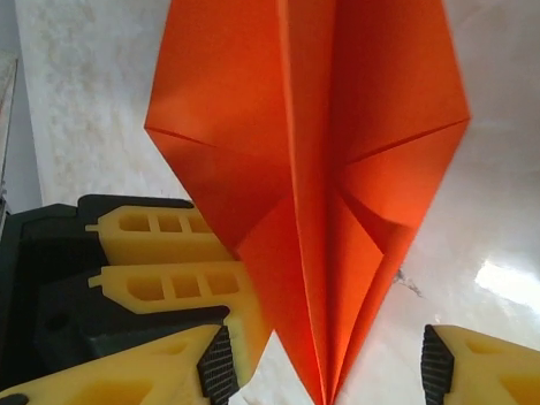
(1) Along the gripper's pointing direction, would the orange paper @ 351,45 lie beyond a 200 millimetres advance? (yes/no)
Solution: no
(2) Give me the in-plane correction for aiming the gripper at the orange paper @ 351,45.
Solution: right by 8 millimetres; up by 49 millimetres
